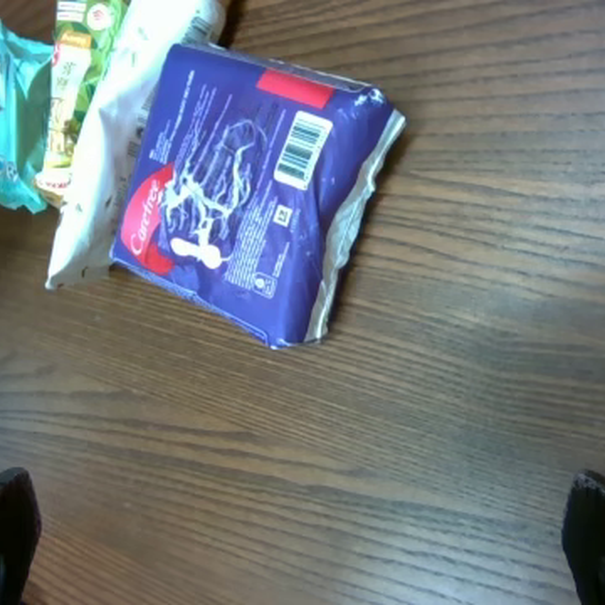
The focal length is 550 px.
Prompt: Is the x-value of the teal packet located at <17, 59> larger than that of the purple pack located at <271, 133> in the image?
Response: no

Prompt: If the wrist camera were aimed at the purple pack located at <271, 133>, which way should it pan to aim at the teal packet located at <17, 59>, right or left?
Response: left

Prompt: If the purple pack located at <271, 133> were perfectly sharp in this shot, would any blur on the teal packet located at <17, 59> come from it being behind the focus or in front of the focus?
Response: behind the focus

